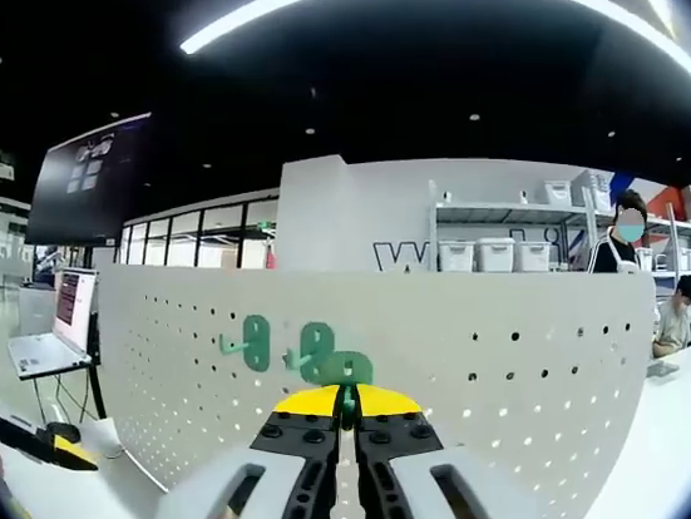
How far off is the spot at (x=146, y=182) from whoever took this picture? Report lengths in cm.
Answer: I'd say 340.9 centimeters.
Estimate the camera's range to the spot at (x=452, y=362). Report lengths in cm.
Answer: 14.6 centimeters from the camera.
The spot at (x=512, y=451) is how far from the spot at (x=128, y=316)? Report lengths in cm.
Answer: Just about 44.0 centimeters.
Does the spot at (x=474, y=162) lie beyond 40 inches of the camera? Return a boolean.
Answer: True
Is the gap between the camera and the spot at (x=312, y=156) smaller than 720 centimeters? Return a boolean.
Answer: True
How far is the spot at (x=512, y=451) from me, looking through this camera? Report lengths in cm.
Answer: 12.1 centimeters, roughly.
